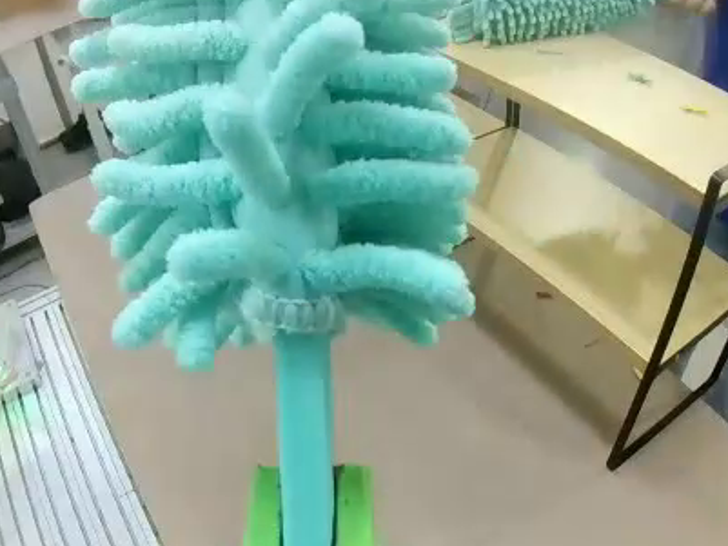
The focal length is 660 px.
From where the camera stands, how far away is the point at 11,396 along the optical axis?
95.2cm

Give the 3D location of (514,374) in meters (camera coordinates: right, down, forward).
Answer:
(0.177, 0.116, 0.749)

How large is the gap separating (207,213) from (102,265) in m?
0.942

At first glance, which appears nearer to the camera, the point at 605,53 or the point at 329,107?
the point at 329,107

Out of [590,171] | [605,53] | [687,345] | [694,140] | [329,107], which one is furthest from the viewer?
[590,171]

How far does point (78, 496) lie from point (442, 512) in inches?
20.22

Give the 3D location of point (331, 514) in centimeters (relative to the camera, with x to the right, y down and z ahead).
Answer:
(-0.5, 4.3, 11.3)

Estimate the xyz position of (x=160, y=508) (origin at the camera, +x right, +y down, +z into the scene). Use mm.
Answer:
(-215, 250, 644)

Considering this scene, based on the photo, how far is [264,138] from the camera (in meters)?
0.094

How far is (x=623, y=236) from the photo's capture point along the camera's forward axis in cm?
67.5

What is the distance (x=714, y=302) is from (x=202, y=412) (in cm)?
57.6

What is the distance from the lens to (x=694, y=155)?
18.26 inches

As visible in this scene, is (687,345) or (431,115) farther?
(687,345)

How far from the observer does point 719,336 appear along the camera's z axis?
703 mm

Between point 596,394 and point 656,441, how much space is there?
0.298ft

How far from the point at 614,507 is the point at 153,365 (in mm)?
575

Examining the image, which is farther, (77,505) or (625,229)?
(77,505)

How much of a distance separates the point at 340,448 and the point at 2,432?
0.579 meters

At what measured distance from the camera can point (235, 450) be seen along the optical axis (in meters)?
0.698

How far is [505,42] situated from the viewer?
642mm

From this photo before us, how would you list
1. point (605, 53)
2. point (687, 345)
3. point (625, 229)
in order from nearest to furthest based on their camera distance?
point (687, 345) → point (605, 53) → point (625, 229)

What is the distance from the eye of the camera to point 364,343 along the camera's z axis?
0.805m

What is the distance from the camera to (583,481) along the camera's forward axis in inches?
24.99
